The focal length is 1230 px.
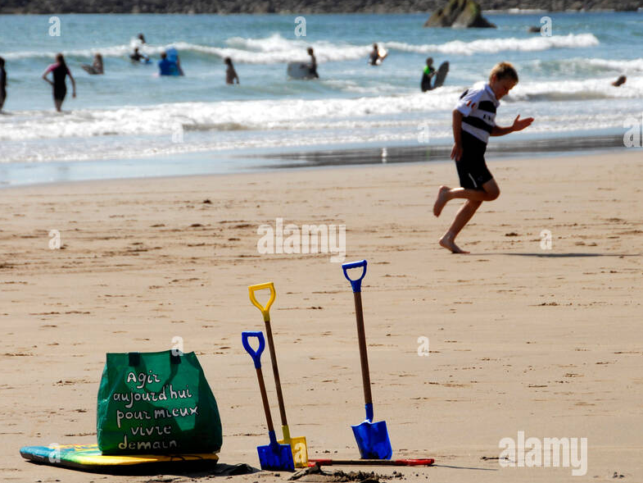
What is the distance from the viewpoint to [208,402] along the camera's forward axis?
4630 mm

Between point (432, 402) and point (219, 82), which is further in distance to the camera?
point (219, 82)

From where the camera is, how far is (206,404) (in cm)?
463

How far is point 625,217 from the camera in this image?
11.3m

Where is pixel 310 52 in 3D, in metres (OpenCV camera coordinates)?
(-0.29, -5.10, 33.23)

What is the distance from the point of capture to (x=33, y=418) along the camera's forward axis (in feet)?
17.4

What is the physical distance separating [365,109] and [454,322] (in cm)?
1937

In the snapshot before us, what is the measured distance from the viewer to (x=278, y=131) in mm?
21825

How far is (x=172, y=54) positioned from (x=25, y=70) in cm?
490

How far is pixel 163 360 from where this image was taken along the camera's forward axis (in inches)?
183

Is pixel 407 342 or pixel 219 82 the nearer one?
pixel 407 342

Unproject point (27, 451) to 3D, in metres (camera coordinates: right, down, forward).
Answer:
(-1.14, 0.81, 4.71)

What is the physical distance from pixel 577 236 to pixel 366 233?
1.79 m

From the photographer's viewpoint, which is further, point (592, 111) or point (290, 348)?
point (592, 111)

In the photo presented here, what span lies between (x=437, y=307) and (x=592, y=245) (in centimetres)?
272

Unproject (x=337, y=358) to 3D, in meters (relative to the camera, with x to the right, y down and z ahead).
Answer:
(0.08, 0.61, 6.33)

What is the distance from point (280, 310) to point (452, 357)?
1.64m

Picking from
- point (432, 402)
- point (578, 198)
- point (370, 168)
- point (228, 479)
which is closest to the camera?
point (228, 479)

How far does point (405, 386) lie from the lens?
5731 millimetres

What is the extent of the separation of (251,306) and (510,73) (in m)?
3.17

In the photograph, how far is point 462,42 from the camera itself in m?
62.8

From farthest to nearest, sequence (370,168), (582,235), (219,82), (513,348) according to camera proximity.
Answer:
1. (219,82)
2. (370,168)
3. (582,235)
4. (513,348)

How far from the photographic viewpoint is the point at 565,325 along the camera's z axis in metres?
7.00
